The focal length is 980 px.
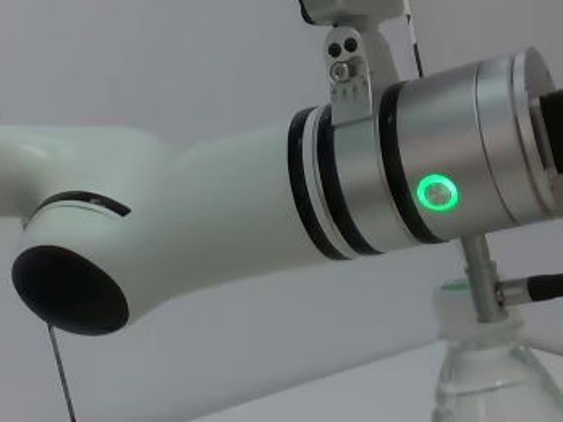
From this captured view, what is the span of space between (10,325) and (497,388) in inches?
22.38

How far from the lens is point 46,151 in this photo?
393mm

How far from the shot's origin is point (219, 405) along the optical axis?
917mm

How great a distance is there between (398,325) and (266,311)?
136mm

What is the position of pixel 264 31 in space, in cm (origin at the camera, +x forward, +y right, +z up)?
(90.2, -1.6, 16.6)

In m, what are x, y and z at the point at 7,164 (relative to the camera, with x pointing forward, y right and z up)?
(0.392, -0.111, 0.019)

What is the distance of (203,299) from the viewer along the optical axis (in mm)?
908

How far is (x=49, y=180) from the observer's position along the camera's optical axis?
387 mm

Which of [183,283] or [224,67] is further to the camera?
[224,67]

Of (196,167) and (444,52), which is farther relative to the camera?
(444,52)

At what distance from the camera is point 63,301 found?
14.84 inches

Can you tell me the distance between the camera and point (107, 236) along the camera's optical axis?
367mm

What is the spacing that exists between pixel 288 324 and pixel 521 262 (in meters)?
0.220

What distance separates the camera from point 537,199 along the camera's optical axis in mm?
329

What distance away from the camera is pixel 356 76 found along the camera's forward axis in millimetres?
350

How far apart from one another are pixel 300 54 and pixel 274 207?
1.892 feet

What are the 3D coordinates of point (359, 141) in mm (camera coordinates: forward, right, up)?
(346, 28, 25)

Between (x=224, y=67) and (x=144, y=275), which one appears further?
(x=224, y=67)

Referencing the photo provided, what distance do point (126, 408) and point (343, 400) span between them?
197 mm

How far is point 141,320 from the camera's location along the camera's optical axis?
0.890m
